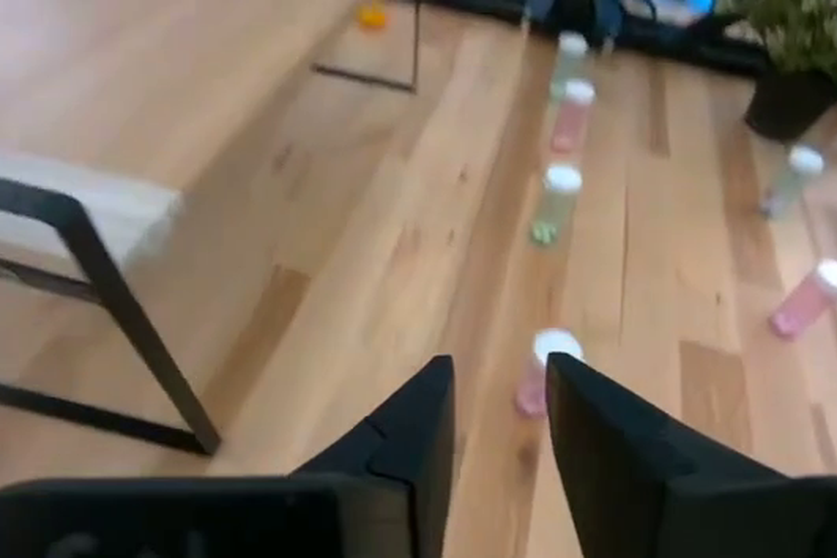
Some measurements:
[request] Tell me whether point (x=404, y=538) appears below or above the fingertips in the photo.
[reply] below
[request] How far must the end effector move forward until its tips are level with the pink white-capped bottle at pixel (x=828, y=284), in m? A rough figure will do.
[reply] 0.23 m
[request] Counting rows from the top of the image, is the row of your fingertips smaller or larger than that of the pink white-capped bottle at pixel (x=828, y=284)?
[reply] larger
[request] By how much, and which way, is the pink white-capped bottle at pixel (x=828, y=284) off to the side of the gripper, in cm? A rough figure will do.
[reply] 24 cm to the right
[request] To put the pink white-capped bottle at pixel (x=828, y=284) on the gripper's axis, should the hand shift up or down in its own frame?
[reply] down
